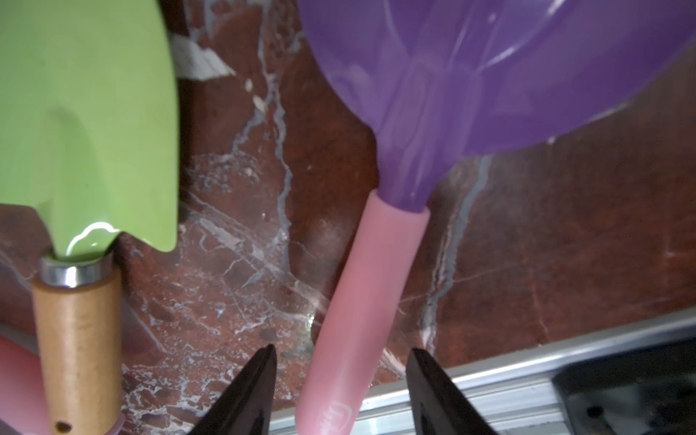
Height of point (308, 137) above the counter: 0.0 cm
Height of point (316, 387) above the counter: 2.4 cm
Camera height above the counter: 7.0 cm
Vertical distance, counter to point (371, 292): 1.8 cm
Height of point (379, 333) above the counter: 2.1 cm
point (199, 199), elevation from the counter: 0.0 cm
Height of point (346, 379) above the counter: 2.5 cm
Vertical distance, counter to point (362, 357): 2.3 cm
